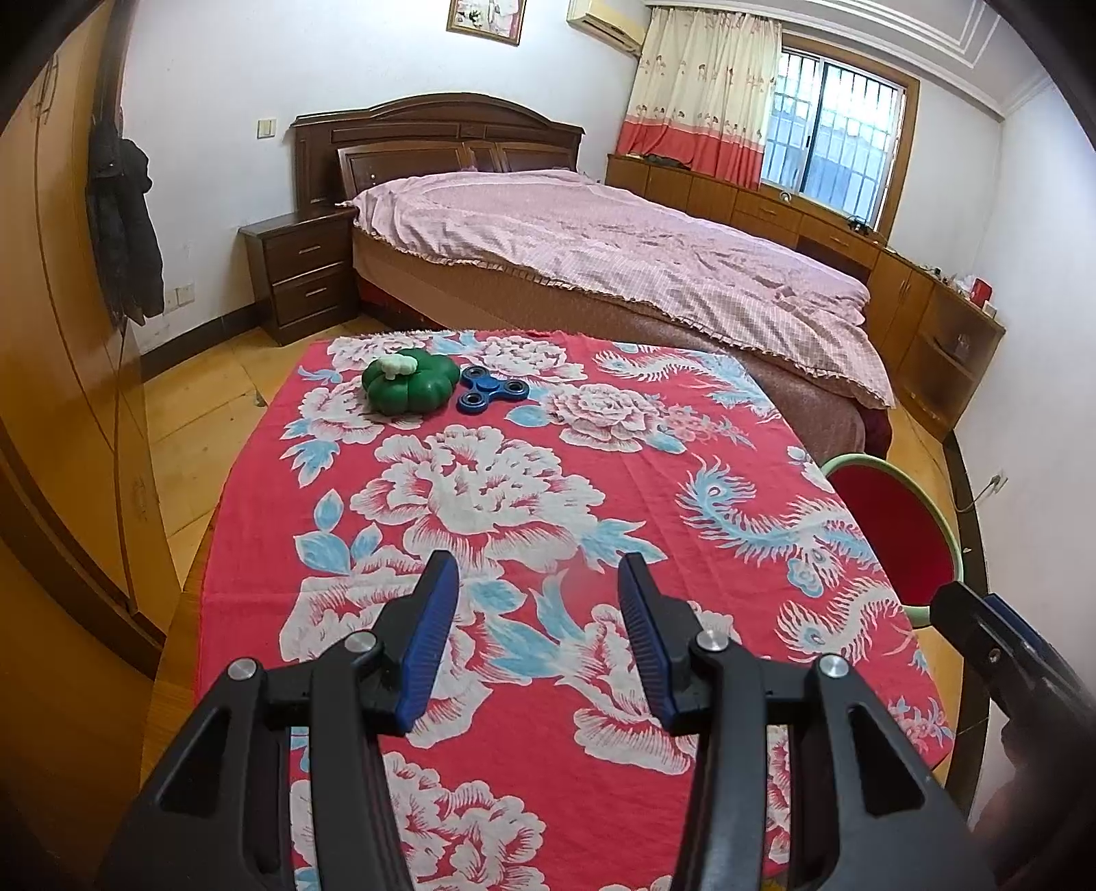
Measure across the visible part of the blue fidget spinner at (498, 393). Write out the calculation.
True span ≈ 6.5 cm
Edges: (463, 388), (526, 397)
Span in the image = √((526 - 463)² + (397 - 388)²) = 64 px
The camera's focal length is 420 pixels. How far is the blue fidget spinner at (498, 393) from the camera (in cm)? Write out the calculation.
Distance = focal length × true span / span in the image = 420 × 6.5 / 64 = 42.7 cm
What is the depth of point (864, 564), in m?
0.283
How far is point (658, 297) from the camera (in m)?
0.913
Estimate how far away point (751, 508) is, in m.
0.325
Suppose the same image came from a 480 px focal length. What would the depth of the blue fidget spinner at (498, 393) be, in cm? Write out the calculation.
Distance = focal length × true span / span in the image = 480 × 6.5 / 64 = 48.8 cm
